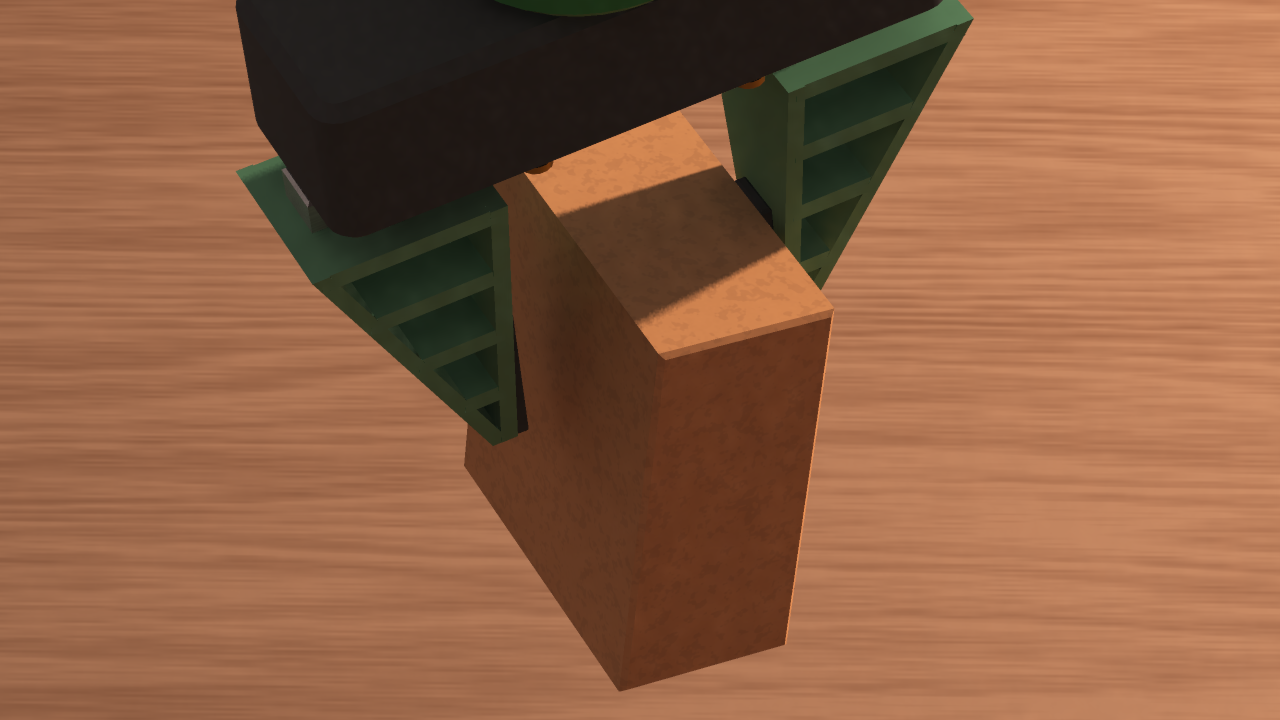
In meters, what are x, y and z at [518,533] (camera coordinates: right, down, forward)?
(-0.019, 0.027, 0.828)

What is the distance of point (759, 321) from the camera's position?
770 mm

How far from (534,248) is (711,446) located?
0.043 metres

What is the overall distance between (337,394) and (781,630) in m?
0.216

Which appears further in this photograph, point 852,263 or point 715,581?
point 852,263

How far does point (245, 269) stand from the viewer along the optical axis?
3.380ft

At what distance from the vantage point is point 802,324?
2.531 ft

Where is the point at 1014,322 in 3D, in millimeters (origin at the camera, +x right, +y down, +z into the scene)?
(73, -7, 1023)

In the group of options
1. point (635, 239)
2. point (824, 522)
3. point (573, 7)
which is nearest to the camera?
point (573, 7)

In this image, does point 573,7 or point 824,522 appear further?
point 824,522

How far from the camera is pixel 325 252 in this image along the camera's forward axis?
2.448 ft

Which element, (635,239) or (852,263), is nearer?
(635,239)

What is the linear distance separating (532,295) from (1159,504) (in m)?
0.229

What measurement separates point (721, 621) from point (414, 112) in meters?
0.117

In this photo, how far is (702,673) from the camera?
0.970 m

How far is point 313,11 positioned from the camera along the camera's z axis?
735 mm

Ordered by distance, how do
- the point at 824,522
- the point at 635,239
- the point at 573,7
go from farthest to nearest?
the point at 824,522, the point at 635,239, the point at 573,7

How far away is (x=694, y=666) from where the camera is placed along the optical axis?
80.9cm

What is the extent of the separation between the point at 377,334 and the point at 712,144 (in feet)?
0.985

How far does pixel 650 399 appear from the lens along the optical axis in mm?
769

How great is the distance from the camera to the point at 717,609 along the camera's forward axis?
803 mm

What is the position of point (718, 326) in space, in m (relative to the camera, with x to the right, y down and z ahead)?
(0.011, -0.005, 0.768)

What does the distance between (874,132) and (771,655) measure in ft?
0.676
